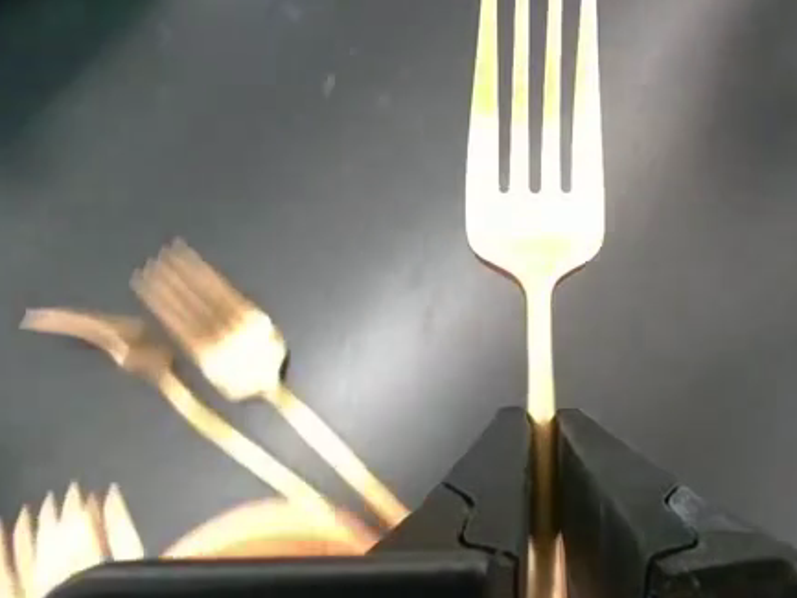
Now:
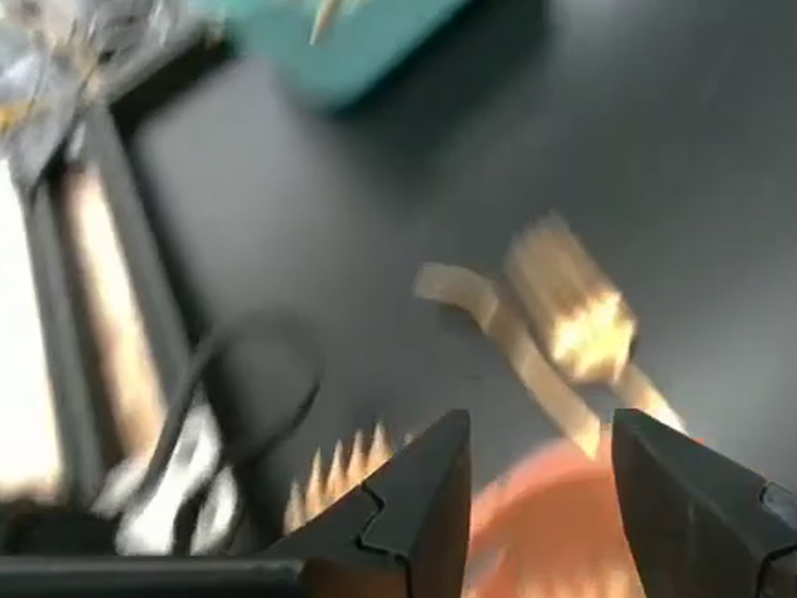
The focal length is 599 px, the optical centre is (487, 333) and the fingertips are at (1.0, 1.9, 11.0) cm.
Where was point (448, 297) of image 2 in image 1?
[67, 329]
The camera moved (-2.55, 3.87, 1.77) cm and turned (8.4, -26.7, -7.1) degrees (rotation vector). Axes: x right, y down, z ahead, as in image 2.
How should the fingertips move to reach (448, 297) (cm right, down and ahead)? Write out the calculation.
Match in image 1: (67, 329)
Lens distortion: small
With the camera's turn undone = (67, 329) rotated by (-8.4, 26.7, 7.1) degrees = (396, 384)
Disparity in y = 384 - 297 = 87 px
Pixels from centre = 384 - 333 = 51 px
Depth = (focal length · move down - pixels from centre · move ahead) / disparity = (599 · 3.87 - 51 · 1.77) / 87 = (2318.13 - 90.27) / 87 = 2227.86 / 87 = 25.6 cm
Right of the camera = (x - centre x) · depth / focal length = (448 - 487) · 25.6 / 599 = -1.7 cm
Down from the camera = (y - centre y) · depth / focal length = (297 - 333) · 25.6 / 599 = -1.5 cm
From the fingertips = (right, down, depth) - fingertips = (-1.7, -1.5, 25.6) - (1.0, 1.9, 11.0) = (-2.7, -3.4, 14.6) cm
Between the fingers? no
